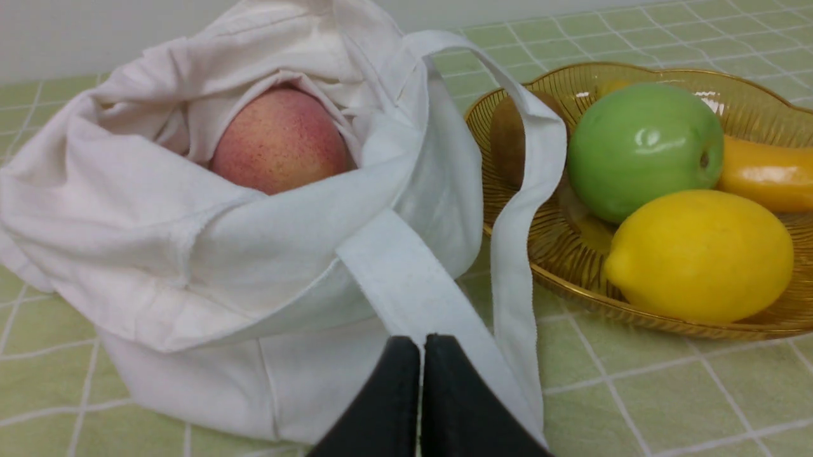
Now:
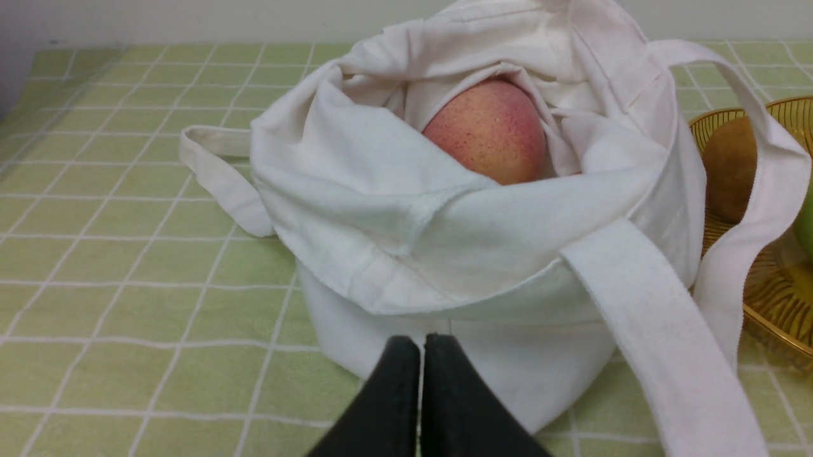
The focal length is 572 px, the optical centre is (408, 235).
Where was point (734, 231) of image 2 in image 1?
[516, 198]
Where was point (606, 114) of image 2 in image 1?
[382, 109]
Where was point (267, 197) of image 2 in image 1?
[28, 252]
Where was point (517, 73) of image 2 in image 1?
[299, 80]
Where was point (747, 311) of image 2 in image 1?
[534, 269]
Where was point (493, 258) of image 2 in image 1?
[274, 270]
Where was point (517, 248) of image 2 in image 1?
[295, 255]
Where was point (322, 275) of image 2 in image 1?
[104, 323]
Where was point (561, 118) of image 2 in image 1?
[352, 117]
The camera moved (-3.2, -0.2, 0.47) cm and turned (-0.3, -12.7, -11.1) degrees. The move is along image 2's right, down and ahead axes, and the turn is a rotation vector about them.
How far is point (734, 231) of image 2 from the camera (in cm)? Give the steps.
Same point in image 1: (516, 198)
Lens distortion: small
Corrected for the turn = (516, 198) rotated by (0.3, 12.7, 11.1) degrees = (661, 228)
Shift in x = 661 - 734 = -73 px
Pixels from centre = 661 - 408 = 253 px
Depth = (focal length × move right - pixels from centre × move ahead) / shift = (572 × (-3.2) - 253 × 0.47) / (-73) = (-1830.4 - 118.91) / (-73) = -1949.31 / (-73) = 26.7 cm
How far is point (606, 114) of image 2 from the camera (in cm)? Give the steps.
Same point in image 1: (382, 109)
Lens distortion: small
Corrected for the turn = (382, 109) rotated by (0.3, 12.7, 11.1) degrees = (535, 113)
Shift in x = 535 - 606 = -71 px
Pixels from centre = 535 - 408 = 127 px
Depth = (focal length × move right - pixels from centre × move ahead) / shift = (572 × (-3.2) - 127 × 0.47) / (-71) = (-1830.4 - 59.69) / (-71) = -1890.09 / (-71) = 26.6 cm
